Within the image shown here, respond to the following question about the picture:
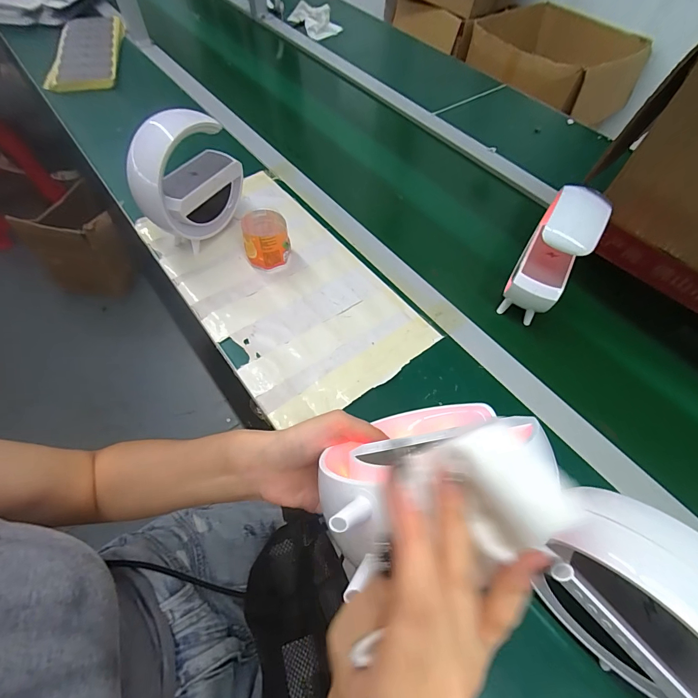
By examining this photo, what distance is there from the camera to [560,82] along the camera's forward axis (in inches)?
52.33

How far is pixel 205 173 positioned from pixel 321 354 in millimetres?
292

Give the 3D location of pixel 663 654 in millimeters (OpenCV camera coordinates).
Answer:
(209, 203, 244)

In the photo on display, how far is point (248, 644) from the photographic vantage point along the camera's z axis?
17.13 inches

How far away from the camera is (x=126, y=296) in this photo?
1.319 meters

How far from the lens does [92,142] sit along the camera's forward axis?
67.3cm

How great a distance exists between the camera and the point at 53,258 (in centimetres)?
127.8

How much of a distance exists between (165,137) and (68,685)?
1.673 ft

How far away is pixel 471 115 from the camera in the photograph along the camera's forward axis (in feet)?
2.840

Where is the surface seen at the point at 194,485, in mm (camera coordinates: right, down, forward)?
(-129, 114, 306)

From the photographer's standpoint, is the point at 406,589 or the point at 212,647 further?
the point at 212,647

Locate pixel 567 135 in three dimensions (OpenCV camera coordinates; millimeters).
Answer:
(478, -466, 804)

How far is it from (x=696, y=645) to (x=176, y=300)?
54.69 inches

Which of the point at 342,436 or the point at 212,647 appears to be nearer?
the point at 342,436

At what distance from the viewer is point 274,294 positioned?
0.505 metres

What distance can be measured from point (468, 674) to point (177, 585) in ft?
1.193

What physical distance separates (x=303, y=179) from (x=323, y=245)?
0.561 ft

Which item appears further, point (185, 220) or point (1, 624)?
point (185, 220)

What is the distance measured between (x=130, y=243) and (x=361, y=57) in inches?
36.05

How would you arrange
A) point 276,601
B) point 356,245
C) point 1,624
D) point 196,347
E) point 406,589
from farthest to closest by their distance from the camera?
point 196,347, point 356,245, point 276,601, point 1,624, point 406,589

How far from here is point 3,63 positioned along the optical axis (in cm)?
116.6

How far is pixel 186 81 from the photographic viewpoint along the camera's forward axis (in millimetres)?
808

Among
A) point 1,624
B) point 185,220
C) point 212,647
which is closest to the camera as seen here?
point 1,624
